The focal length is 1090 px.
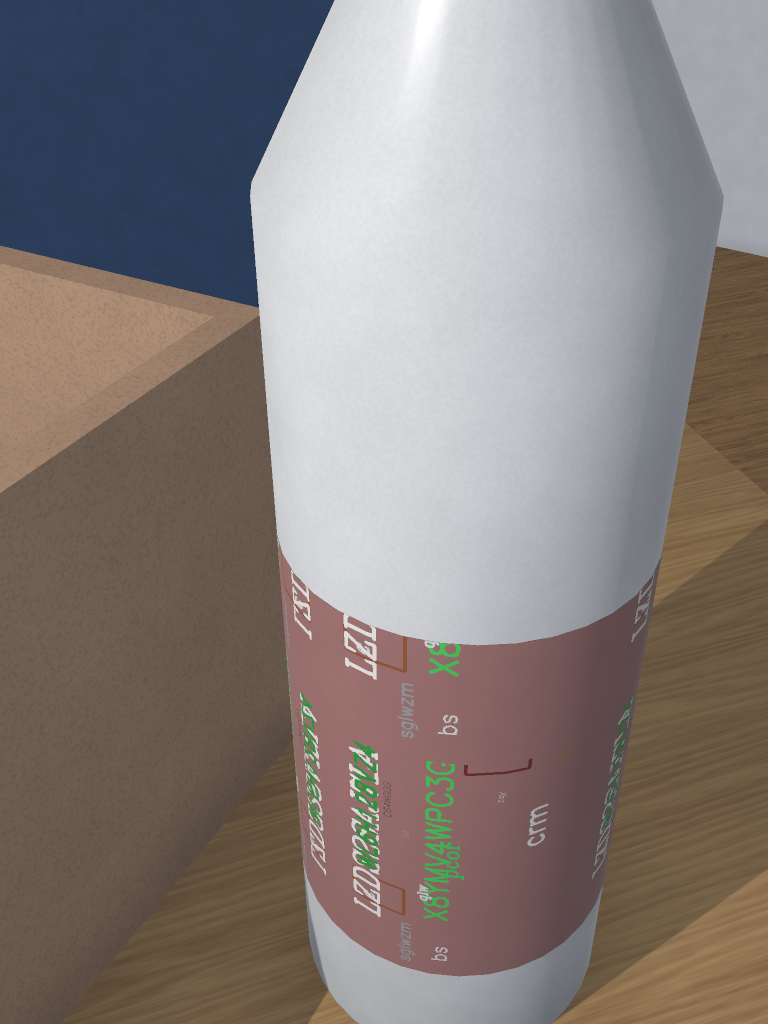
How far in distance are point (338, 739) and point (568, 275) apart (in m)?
0.124

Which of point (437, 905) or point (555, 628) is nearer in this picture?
point (555, 628)

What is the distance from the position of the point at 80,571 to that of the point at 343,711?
75 mm

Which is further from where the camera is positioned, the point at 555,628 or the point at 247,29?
the point at 247,29

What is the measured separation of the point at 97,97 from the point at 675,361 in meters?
2.113

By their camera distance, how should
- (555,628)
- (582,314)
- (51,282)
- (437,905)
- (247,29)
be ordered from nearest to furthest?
(582,314) → (555,628) → (437,905) → (51,282) → (247,29)

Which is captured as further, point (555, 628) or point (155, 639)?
point (155, 639)

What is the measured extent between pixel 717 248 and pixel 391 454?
3.156 m

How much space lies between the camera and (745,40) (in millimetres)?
2816

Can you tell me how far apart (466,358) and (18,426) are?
0.783 ft

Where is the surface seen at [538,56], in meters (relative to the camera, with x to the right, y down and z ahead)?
(0.024, -0.070, 0.167)

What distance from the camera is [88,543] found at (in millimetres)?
265

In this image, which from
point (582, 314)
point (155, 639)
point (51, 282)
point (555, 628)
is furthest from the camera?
point (51, 282)

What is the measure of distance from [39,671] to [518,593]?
0.123 m

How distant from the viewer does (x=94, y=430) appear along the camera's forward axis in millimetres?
256

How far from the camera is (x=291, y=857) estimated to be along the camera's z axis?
0.361 m

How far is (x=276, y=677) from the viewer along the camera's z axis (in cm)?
37.7

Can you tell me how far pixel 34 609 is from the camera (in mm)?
254

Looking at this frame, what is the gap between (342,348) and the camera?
188 mm

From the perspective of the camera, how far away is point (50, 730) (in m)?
0.273

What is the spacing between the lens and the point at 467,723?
22.9 cm

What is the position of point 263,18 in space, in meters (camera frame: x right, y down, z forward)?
(-0.231, -0.947, 2.101)

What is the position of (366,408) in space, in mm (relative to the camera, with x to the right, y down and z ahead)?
(-3, -18, 192)
